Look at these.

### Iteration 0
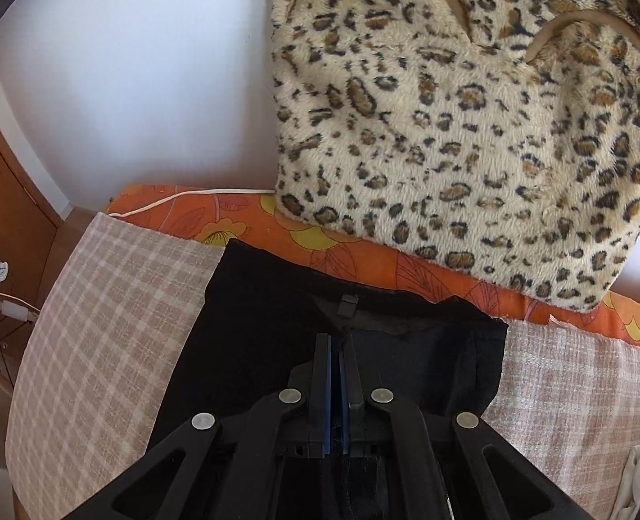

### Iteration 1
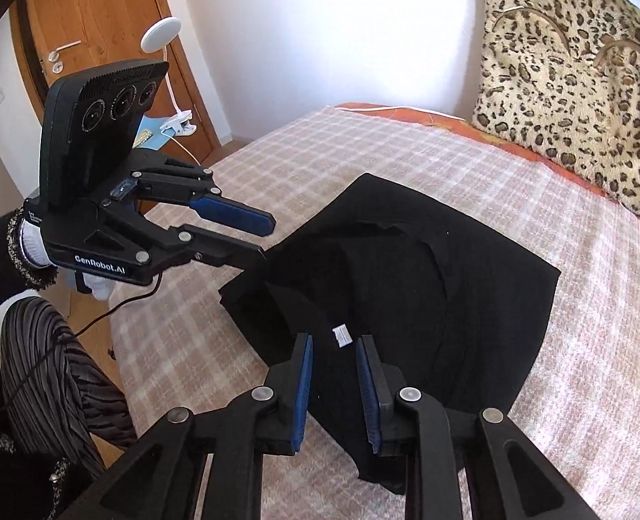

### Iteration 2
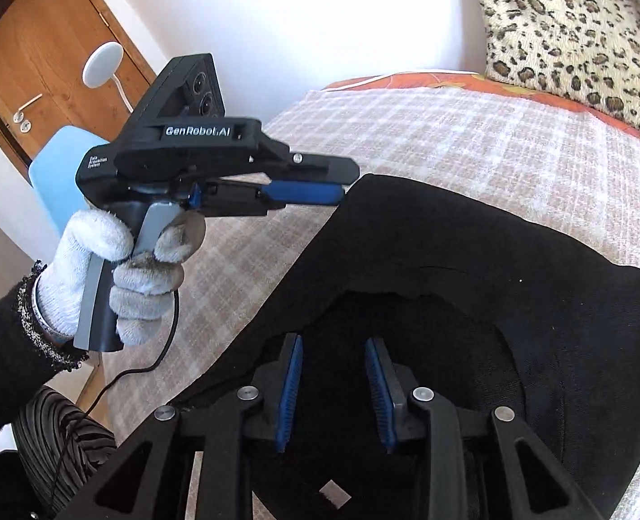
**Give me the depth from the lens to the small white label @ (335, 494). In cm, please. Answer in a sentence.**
That's 9.2 cm.

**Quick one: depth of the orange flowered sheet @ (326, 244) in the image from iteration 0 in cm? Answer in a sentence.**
The depth is 26.4 cm.

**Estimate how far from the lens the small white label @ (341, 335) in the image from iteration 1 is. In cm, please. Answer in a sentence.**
I'd estimate 18.5 cm.

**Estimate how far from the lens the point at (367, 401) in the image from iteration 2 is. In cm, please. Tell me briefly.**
11.2 cm from the camera.

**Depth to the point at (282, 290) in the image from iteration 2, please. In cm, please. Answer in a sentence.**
It's 17.9 cm away.

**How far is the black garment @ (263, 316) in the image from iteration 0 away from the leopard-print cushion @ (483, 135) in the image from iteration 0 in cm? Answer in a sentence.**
That's roughly 21.8 cm.

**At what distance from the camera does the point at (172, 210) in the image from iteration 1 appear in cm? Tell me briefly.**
41.5 cm.

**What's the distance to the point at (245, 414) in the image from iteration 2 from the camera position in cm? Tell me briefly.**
Looks like 6.9 cm.

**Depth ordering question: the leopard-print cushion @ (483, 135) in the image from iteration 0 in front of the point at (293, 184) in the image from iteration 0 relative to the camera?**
Yes

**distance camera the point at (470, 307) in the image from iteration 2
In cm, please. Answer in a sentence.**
It's roughly 11.5 cm from the lens.

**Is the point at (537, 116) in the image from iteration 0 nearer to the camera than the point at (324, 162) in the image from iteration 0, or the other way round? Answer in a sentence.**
The point at (537, 116) in the image from iteration 0 is nearer.

